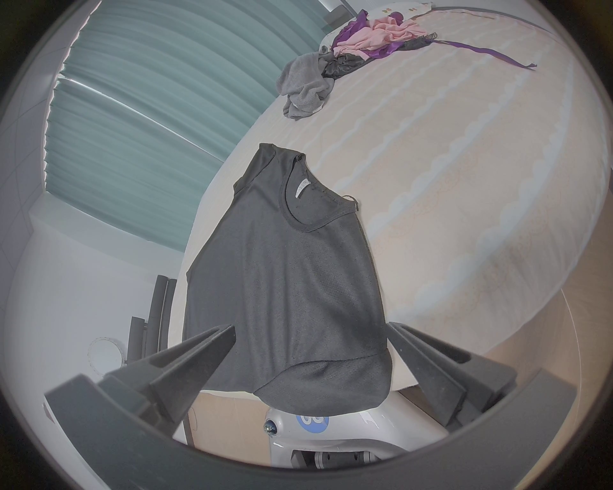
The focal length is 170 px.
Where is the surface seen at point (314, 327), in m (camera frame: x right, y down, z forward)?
(0.008, 0.077, 0.144)

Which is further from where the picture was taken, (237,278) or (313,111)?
(313,111)

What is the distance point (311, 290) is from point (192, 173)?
1.948 m

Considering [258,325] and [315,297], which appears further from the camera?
[258,325]

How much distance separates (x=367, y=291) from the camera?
0.126 meters

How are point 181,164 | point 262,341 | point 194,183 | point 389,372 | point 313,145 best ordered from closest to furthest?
point 389,372, point 262,341, point 313,145, point 181,164, point 194,183

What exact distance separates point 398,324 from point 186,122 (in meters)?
1.875

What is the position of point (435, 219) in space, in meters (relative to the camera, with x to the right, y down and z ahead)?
(0.104, -0.020, 0.111)

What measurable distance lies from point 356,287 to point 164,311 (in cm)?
248.5

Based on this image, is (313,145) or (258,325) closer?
(258,325)

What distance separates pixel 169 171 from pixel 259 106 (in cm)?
114.4

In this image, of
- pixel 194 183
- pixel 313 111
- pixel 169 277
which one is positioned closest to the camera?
pixel 313 111

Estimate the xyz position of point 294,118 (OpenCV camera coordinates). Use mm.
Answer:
(-31, -353, 390)

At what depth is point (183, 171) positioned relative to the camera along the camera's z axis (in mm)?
1407

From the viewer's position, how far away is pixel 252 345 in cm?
19.2

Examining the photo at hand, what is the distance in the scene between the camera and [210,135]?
1.229m

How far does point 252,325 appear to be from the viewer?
8.08 inches

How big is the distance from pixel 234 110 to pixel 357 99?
4.777 feet

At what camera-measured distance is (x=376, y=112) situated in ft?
0.653

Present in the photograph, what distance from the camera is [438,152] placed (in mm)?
121

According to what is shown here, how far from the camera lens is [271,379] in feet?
0.492

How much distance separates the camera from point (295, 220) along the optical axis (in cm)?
22.4

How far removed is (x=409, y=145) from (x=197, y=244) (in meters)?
0.813
